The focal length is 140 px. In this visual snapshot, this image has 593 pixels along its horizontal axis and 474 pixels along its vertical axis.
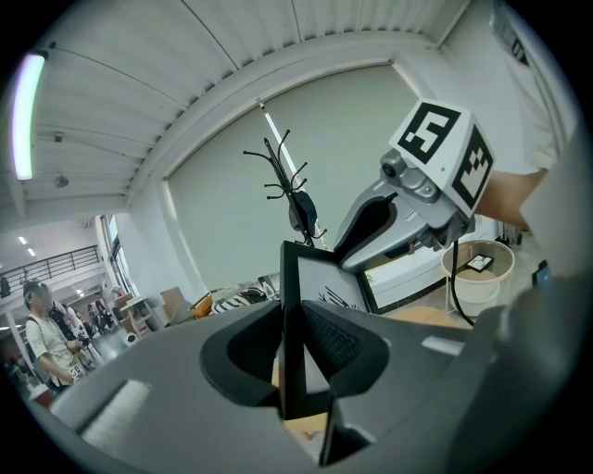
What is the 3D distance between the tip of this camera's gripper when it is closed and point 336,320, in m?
0.044

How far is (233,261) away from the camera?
1654 millimetres

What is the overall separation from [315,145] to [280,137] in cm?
38.9

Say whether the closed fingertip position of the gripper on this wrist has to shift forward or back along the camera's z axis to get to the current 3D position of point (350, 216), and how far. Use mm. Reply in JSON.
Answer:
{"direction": "forward", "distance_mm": 64}

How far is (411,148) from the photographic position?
0.094 meters

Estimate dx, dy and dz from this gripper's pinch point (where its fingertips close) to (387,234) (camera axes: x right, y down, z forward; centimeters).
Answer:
(7.9, -5.4, 0.9)

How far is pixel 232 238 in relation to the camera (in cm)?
160.1

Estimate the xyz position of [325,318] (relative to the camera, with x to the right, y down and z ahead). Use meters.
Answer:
(0.018, 0.049, 0.075)

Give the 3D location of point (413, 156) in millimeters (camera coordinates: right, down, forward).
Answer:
(106, -70, 93)

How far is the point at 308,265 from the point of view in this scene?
0.135 metres

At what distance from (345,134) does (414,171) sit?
1.537 m

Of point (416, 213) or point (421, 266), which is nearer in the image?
point (416, 213)

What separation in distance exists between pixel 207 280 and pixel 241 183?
146.0 cm

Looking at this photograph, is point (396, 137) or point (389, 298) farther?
point (389, 298)

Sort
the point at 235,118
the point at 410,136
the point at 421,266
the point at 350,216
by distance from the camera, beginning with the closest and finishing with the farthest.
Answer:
the point at 410,136
the point at 350,216
the point at 421,266
the point at 235,118

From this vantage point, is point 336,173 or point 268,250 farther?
point 268,250

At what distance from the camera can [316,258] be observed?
0.146 meters

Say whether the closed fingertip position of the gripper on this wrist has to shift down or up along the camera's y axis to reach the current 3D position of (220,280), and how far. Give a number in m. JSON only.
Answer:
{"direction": "down", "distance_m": 0.567}

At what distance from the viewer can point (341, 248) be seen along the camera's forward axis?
0.567ft

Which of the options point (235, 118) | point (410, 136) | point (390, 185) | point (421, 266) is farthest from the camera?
point (235, 118)

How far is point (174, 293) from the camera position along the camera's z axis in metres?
1.756

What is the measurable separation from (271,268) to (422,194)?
1.583 metres

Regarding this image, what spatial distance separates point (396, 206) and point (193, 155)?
2.312m

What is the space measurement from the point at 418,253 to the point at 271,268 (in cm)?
170.3

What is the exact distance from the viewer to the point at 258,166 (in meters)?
1.398

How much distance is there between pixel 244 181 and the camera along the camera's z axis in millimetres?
1453

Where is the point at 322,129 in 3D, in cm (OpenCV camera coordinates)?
(28.6, -110.8, 124.0)
